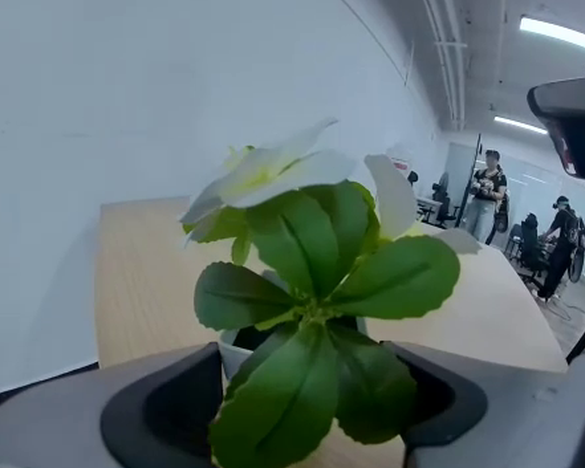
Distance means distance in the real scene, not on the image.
- Euclidean distance pixel (143,363) to pixel (157,313): 0.107 m
- pixel (437,85) range from camera: 2.873 m
- viewer distance to pixel (289,90): 0.889 m
- estimated depth of pixel (157,313): 0.153 m
